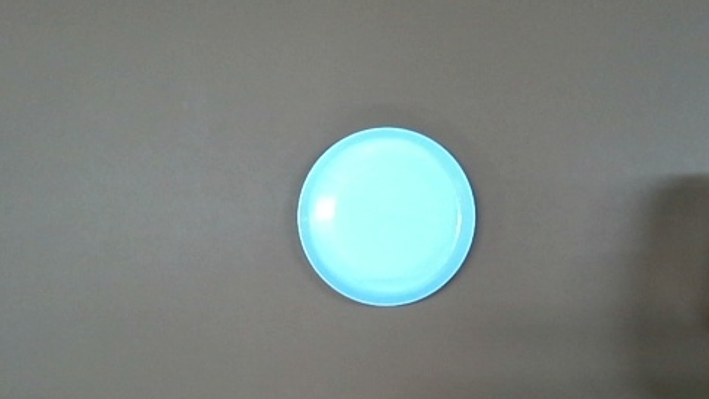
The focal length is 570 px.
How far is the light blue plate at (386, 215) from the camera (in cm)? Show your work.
Actual size ≈ 18.5 cm
Edges: (386, 128), (386, 305)
Apparent size = 305 - 128 = 177 px
Distance = focal length · actual size / apparent size = 570 · 18.5 / 177 = 59.6 cm
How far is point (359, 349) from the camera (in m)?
0.622
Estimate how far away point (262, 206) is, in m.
0.615
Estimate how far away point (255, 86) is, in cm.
60.8
